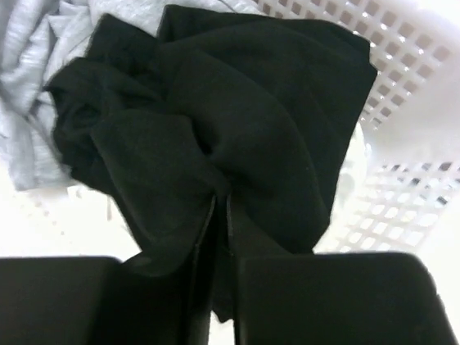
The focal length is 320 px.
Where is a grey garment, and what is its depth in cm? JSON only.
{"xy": [38, 7], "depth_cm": 21.5}
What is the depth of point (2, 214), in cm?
25.9
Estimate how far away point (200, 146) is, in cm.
14.5
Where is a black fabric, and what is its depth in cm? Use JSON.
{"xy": [241, 103], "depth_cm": 14.4}
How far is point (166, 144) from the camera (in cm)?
14.2
